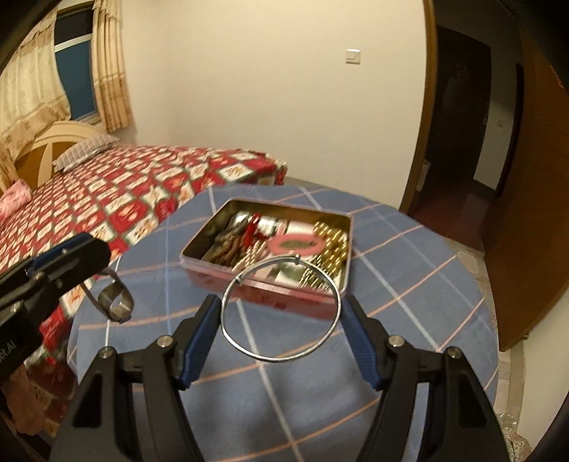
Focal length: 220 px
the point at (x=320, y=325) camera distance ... 22.5 cm
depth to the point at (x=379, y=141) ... 113.6 cm
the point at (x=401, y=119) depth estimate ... 97.8 cm
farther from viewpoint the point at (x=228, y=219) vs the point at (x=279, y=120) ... the point at (x=279, y=120)
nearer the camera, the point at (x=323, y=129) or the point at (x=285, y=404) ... the point at (x=285, y=404)
